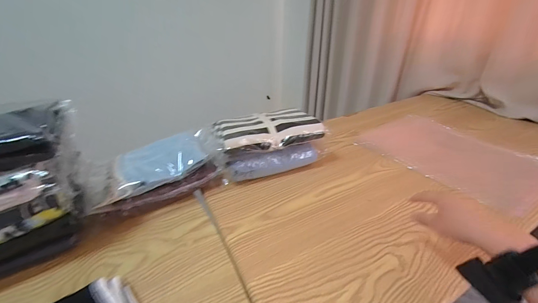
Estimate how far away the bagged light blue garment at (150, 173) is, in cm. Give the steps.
Edge pixels: (94, 209), (216, 140)
Actual size: about 31.6 cm
Size in the image = sqrt((216 - 94)^2 + (209 - 140)^2) = 140 px
Focal length: about 240 px
Depth = focal length * actual size / size in the image = 240 * 31.6 / 140 = 54.2 cm
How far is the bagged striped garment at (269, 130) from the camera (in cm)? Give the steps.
Edge pixels: (217, 139), (320, 120)
Actual size: about 26.4 cm
Size in the image = sqrt((320 - 217)^2 + (139 - 120)^2) = 105 px
Depth = focal length * actual size / size in the image = 240 * 26.4 / 105 = 60.3 cm
